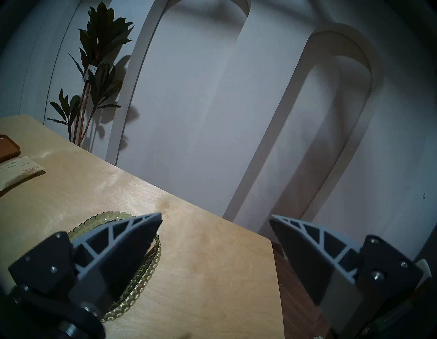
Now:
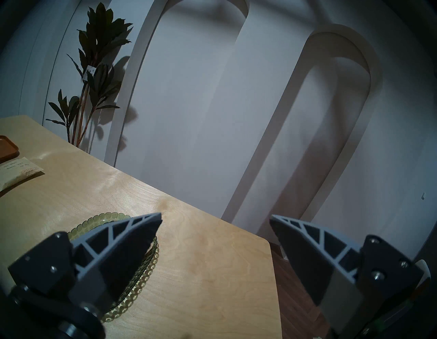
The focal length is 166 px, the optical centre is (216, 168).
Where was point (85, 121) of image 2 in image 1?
[86, 120]
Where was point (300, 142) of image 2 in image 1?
[302, 141]
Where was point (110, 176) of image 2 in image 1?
[111, 175]
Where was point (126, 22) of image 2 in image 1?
[126, 21]
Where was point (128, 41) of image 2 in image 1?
[129, 40]
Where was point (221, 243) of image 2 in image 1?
[223, 241]
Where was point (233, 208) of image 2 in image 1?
[235, 207]
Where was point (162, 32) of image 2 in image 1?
[163, 31]
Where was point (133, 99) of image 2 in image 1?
[134, 98]
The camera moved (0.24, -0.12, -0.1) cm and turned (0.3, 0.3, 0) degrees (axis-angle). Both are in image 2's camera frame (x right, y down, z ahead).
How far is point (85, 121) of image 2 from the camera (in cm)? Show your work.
Same point in image 1: (86, 120)
Lens distortion: too large to triangulate
Depth ~ 145.2 cm
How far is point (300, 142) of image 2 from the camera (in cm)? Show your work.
Same point in image 1: (302, 141)
Lens distortion: small
Corrected for the turn = (302, 141) rotated by (-0.3, -0.3, 0) degrees = (301, 142)
Shift in x = 301 - 300 = 1 px, too small to triangulate
Depth ~ 155.9 cm
